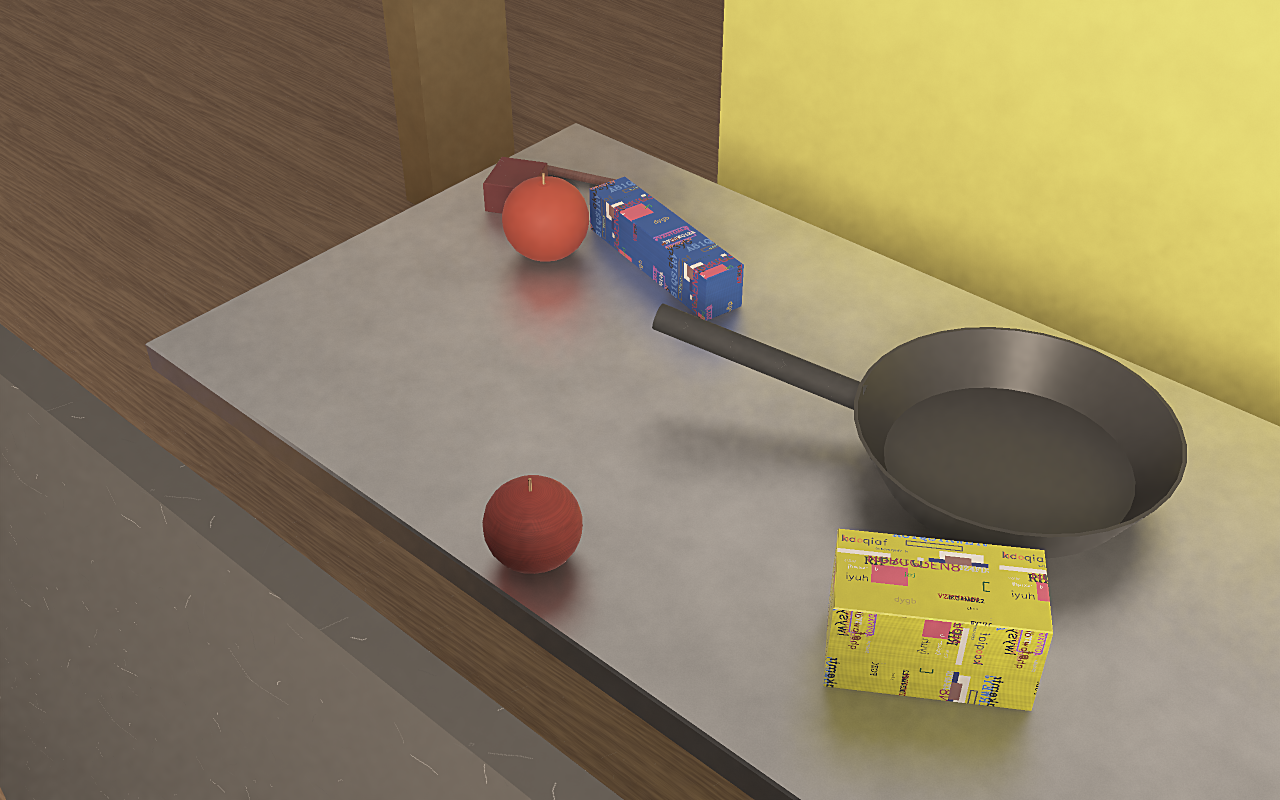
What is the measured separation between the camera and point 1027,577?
0.85 metres

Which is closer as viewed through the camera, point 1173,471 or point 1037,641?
point 1037,641

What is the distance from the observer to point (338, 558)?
188.6 cm

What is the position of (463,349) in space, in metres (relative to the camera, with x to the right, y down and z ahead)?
(-0.149, -0.043, 1.158)

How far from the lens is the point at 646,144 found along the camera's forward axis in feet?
9.18

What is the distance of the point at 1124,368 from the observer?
106.3 centimetres

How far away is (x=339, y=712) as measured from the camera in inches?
21.12

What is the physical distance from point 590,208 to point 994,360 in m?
0.41

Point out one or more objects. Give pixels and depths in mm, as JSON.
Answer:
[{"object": "box", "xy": [666, 248], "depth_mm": 1198}]

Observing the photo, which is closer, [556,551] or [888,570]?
[888,570]

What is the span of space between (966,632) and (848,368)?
35.3 centimetres

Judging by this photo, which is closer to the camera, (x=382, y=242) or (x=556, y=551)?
(x=556, y=551)

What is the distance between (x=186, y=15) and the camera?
3.30 meters

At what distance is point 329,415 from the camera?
1090 millimetres

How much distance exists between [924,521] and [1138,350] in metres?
0.58

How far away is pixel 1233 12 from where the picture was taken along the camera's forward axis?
3.986ft

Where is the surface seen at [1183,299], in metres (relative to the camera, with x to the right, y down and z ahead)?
(0.548, -0.101, 1.385)

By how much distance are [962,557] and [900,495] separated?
0.391 feet
